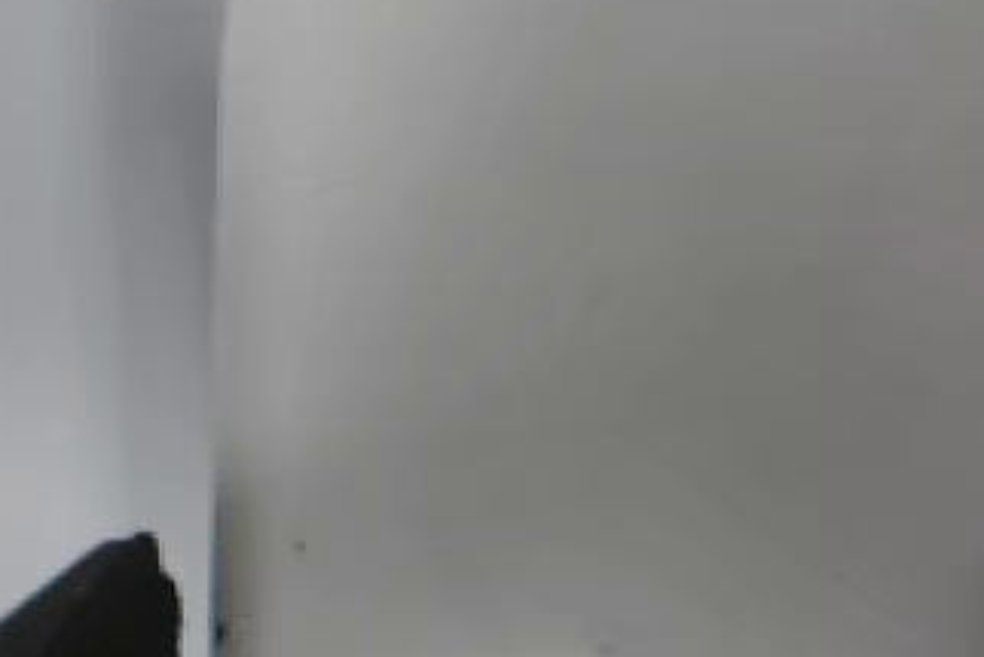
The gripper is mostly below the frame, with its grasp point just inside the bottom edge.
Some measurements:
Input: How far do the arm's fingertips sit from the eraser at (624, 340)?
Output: about 24 millimetres
